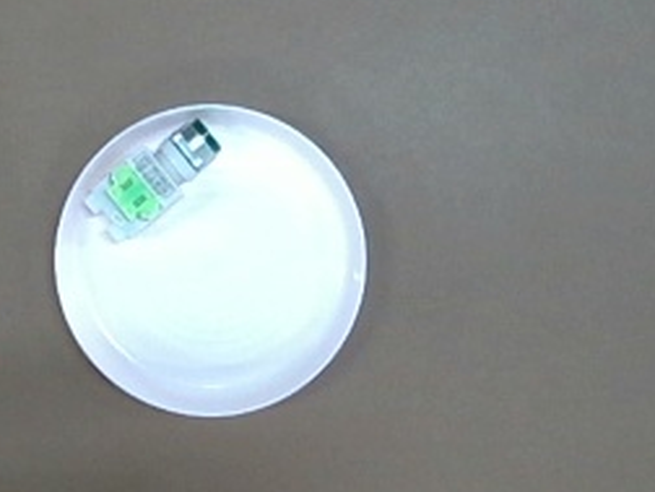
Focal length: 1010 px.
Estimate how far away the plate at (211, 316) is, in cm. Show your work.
Actual size: about 18.5 cm
Edge pixels: (210, 105), (210, 415)
Size in pixels = 415 - 105 = 310 px
Distance = focal length * actual size / size in pixels = 1010 * 18.5 / 310 = 60.3 cm
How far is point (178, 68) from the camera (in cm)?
60.5
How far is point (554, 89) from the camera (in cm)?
59.7
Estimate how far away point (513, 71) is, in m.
0.597
